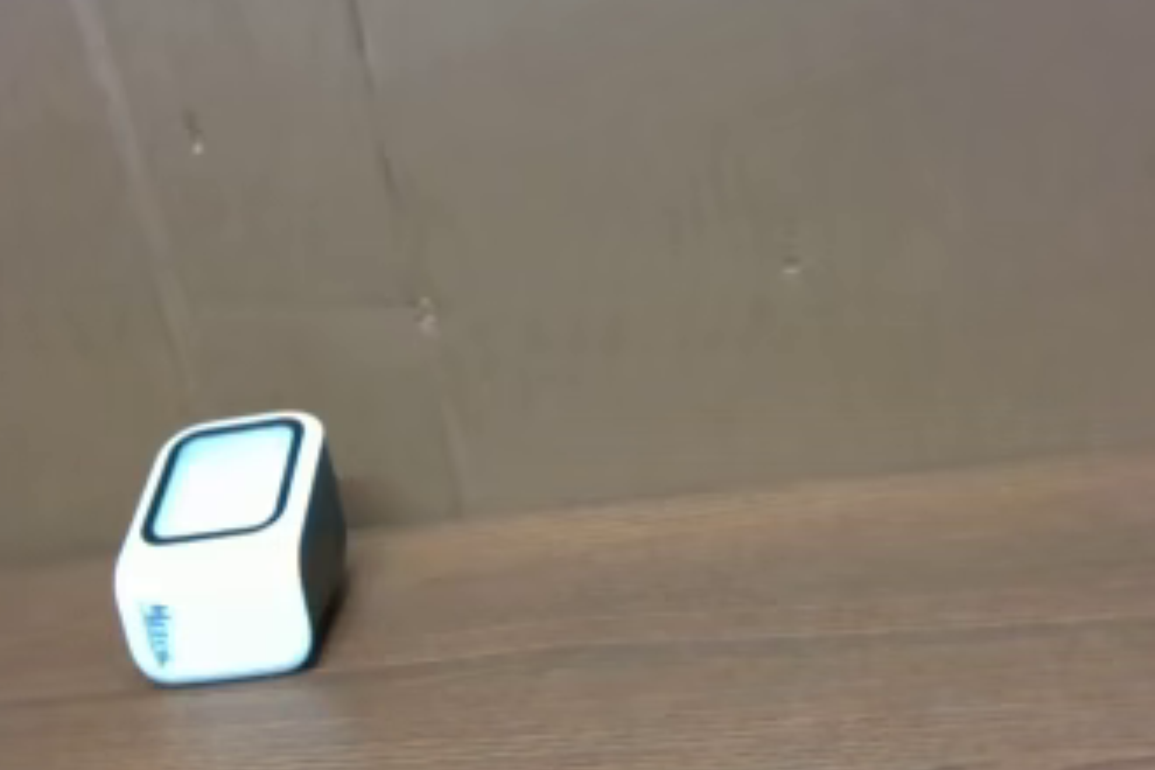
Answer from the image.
The scanner located at (232, 554) — depth, in centimetres? No need to be exact. Write numbers in words. Answer: Fifty-two centimetres
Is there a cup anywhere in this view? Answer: No, there isn't.
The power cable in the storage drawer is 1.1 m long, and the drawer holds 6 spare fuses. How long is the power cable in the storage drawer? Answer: The power cable is 1.1 m long.
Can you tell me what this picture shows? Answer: A small white and dark boxy device with a rounded square window sits on a brown wood-grain surface in front of a creased greyish-brown backing.
Width of the scanner located at (232, 554) greater than 20 centimetres? Yes or no? Answer: No
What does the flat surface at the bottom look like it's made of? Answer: It looks like wood, or something with a wood-grain finish.
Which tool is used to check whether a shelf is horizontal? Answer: A spirit level.
